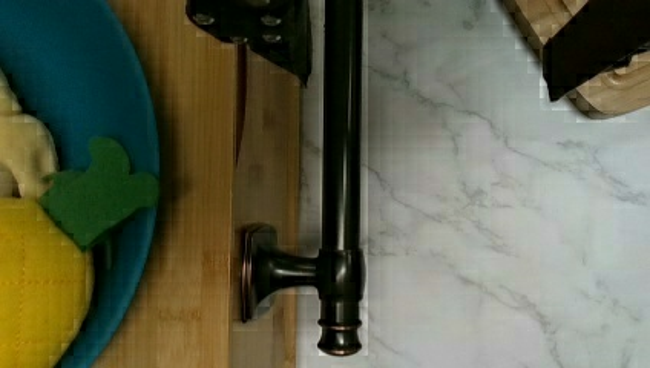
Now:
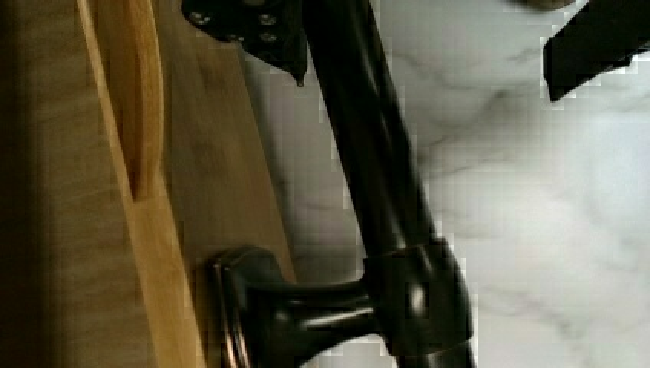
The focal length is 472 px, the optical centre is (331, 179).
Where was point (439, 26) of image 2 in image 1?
[518, 107]
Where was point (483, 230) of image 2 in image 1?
[507, 249]
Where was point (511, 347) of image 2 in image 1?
[503, 326]
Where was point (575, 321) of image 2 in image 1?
[549, 321]
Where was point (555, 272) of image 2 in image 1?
[546, 288]
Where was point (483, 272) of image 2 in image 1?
[500, 275]
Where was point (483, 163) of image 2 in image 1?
[520, 206]
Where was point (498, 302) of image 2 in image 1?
[504, 297]
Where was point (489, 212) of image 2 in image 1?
[515, 239]
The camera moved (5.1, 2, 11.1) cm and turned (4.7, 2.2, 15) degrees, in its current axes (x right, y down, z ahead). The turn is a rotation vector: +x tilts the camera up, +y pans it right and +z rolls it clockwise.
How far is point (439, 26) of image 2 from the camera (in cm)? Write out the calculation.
Same point in image 1: (518, 107)
Lens distortion: small
With the camera's turn undone = (518, 107) rotated by (-4.7, -2.2, -15) degrees = (476, 104)
Shift in y = 104 - 26 = 78 px
Pixels from centre = 104 - 179 = -75 px
Depth = (focal length * move down - pixels from centre * move ahead) / shift = (472 * 2 - (-75) * 11.1) / 78 = (944 - (-832.5)) / 78 = 1776.5 / 78 = 22.8 cm
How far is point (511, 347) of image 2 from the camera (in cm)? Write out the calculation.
Same point in image 1: (503, 326)
Lens distortion: small
With the camera's turn undone = (503, 326) rotated by (-4.7, -2.2, -15) degrees = (524, 318)
Shift in y = 318 - 347 = -29 px
Pixels from centre = 318 - 179 = 139 px
Depth = (focal length * move down - pixels from centre * move ahead) / shift = (472 * 2 - 139 * 11.1) / (-29) = (944 - 1542.9) / (-29) = -598.9 / (-29) = 20.7 cm
